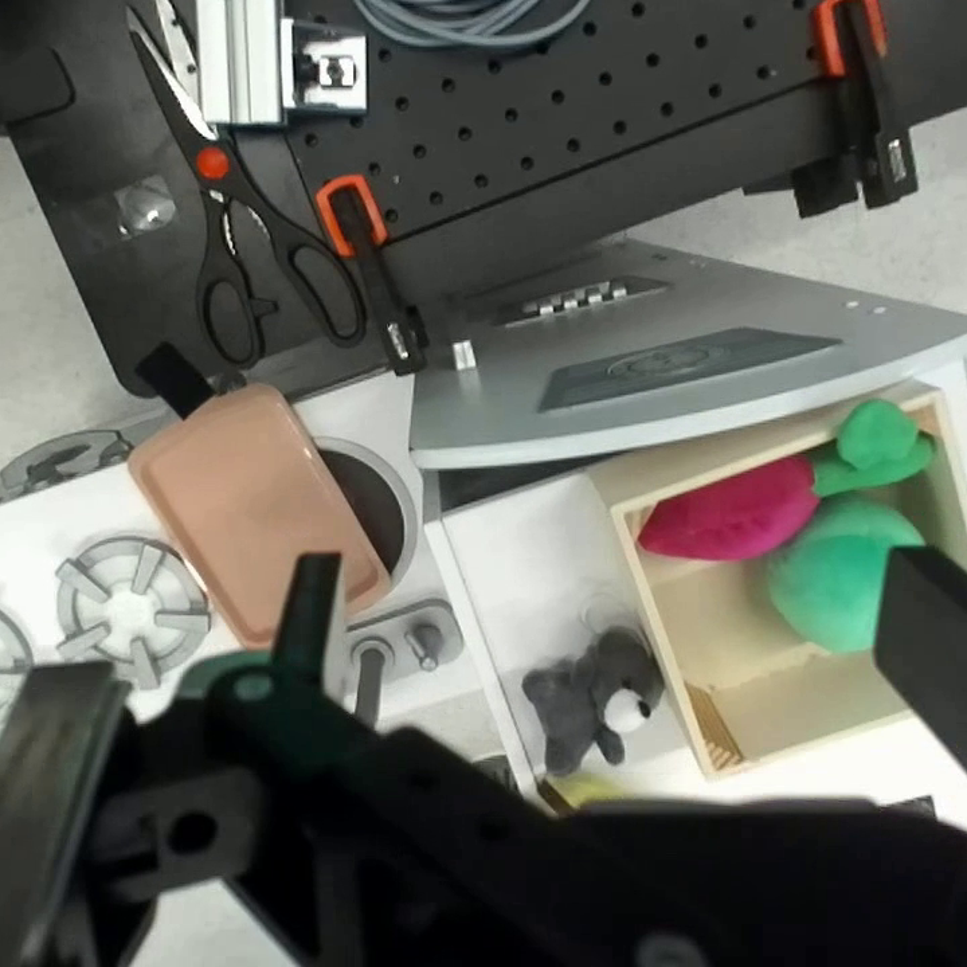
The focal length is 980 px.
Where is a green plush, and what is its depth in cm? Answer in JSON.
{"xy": [832, 562], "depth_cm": 40.0}
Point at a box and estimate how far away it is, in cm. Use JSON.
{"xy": [771, 696], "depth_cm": 45.5}
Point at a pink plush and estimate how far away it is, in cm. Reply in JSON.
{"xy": [736, 519], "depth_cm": 39.3}
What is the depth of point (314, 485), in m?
0.846
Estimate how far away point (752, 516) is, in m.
0.392
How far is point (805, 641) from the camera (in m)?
0.467
